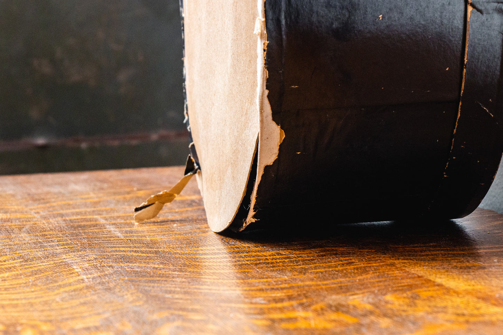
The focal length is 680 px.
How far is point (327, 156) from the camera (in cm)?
24.5
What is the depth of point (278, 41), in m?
0.231
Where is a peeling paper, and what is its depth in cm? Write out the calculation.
Location: (164, 196)
Opposite edges: (134, 223), (197, 165)
Apparent size = sqrt((197 - 134)^2 + (223 - 165)^2) = 86 px
Real size ≈ 3.8 cm
Distance = focal length * real size / apparent size = 680 * 3.8 / 86 = 30.0 cm
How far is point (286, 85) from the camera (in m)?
0.233
